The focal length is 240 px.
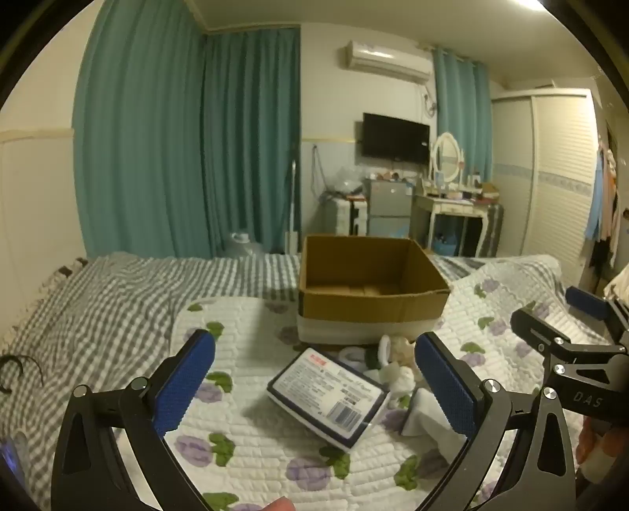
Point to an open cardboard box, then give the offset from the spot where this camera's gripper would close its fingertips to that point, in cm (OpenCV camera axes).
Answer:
(372, 311), offset (7.7, 2.6, 17.3)

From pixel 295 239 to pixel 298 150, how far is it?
0.829 metres

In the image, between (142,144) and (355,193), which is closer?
(142,144)

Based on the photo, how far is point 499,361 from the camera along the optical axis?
0.964 feet

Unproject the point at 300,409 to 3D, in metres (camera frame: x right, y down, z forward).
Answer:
(-0.013, 0.149, 0.217)

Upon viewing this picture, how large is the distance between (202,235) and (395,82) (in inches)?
94.09

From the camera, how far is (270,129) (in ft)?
6.378

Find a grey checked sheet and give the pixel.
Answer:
[98,307]

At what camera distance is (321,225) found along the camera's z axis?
226.6 centimetres

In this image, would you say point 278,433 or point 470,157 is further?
point 470,157

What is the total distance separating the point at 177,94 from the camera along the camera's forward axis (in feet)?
3.876

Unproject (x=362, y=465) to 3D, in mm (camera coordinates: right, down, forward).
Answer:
(53, 213, 187)

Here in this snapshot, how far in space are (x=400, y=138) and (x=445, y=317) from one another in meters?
2.111

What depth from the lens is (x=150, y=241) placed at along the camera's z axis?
114.0 centimetres

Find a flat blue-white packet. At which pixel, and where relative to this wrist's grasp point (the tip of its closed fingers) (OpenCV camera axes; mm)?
(328,395), offset (17, 101, 95)

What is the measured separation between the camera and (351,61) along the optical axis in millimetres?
1615

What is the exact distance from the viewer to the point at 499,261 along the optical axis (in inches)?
18.86

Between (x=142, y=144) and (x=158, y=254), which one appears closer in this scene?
(x=142, y=144)

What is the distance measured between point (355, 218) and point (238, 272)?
1.472 metres

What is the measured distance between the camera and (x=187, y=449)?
0.187 meters
